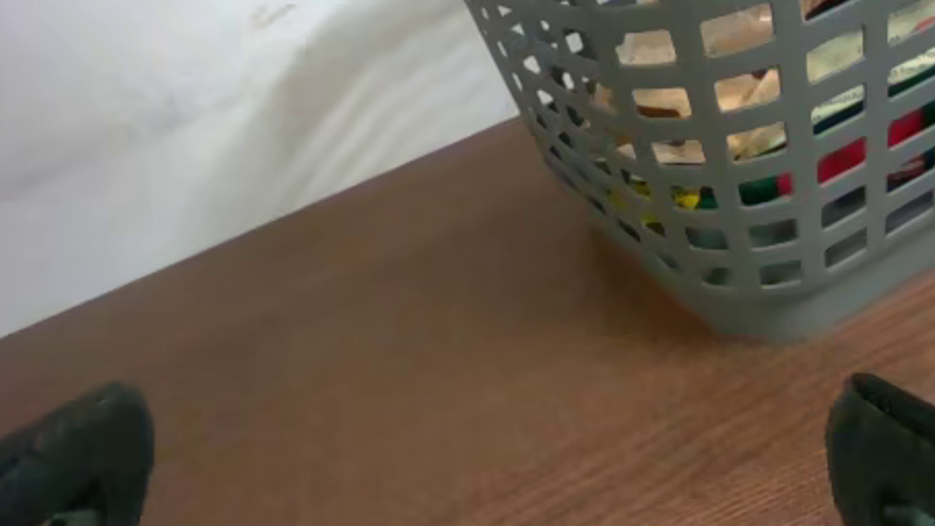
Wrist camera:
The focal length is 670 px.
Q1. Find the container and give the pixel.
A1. (x=711, y=116)

